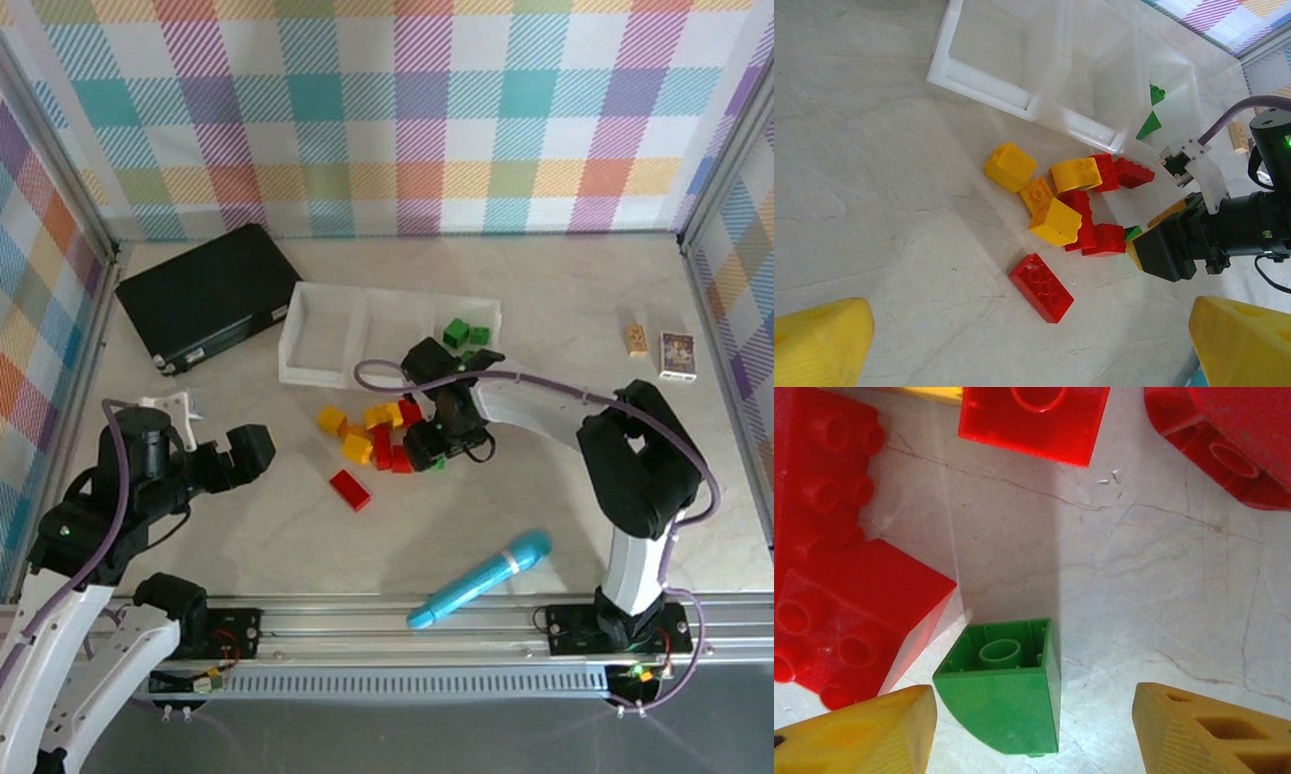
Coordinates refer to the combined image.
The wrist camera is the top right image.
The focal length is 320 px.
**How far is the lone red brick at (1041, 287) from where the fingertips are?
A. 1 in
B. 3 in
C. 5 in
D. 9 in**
D

